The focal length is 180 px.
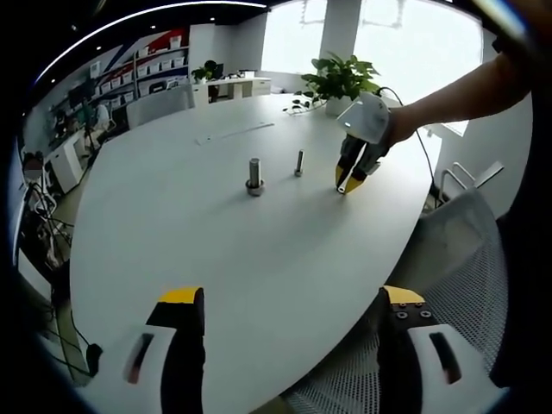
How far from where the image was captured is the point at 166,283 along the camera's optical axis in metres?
0.196

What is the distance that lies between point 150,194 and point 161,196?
0.121 feet

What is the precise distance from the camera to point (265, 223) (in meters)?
0.290

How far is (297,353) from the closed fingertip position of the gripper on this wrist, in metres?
0.108

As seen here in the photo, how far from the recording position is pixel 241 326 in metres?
0.176

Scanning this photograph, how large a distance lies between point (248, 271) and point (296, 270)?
0.208 feet

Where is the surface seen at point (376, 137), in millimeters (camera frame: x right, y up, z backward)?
(136, 112, -237)

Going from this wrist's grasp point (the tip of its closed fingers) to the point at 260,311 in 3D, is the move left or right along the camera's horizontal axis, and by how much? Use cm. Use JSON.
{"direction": "left", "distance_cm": 3.3}

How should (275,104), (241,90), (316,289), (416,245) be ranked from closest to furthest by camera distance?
(316,289) < (416,245) < (275,104) < (241,90)

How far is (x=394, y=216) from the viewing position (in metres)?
0.329

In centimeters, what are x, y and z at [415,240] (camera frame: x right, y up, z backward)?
(26.0, -5.8, -29.9)

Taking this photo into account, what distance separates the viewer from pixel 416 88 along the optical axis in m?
1.534

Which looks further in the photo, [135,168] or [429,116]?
[135,168]

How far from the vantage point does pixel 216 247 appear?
248mm

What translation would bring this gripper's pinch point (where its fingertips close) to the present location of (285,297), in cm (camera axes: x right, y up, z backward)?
(-0.4, -4.7, -9.3)

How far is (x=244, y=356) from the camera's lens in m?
0.150

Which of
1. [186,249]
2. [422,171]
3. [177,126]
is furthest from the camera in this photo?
[177,126]

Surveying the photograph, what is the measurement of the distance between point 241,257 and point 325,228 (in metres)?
0.142

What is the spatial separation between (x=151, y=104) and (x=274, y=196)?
105.9 cm

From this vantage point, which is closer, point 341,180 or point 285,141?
point 341,180

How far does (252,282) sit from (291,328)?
0.077 meters

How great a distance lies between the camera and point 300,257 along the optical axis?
0.826 ft

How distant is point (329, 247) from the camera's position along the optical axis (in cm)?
26.7

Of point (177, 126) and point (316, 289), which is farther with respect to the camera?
point (177, 126)

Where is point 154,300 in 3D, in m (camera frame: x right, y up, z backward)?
(-0.174, -0.118, -0.174)

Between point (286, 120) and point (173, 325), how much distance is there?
30.19 inches

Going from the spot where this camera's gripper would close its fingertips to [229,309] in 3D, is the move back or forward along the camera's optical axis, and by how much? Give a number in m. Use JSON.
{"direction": "forward", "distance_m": 0.073}
